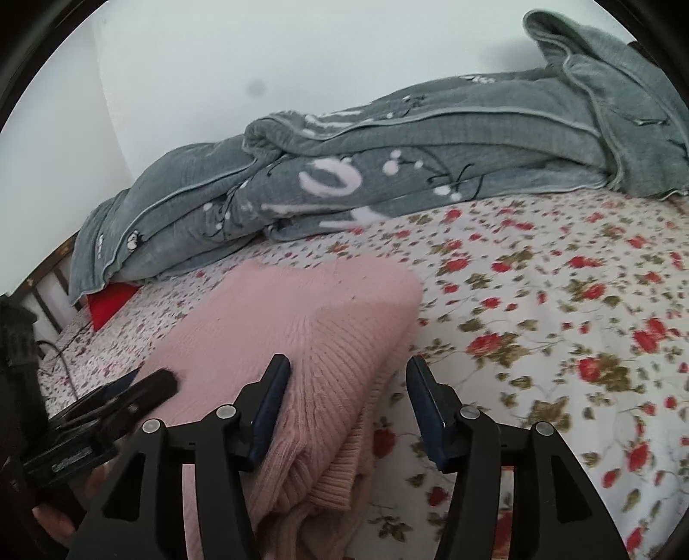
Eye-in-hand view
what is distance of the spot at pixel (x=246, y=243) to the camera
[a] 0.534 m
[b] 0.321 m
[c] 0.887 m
[a] 0.534 m
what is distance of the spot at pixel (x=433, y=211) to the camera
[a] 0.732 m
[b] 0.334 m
[b] 0.334 m
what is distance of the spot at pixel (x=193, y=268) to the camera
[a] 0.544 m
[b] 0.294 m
[a] 0.544 m
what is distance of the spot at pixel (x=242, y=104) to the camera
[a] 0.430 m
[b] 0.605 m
[b] 0.605 m
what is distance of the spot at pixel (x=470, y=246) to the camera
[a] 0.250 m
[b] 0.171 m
[a] 0.250 m
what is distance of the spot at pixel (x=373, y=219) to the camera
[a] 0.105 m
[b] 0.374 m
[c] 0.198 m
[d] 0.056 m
[b] 0.374 m
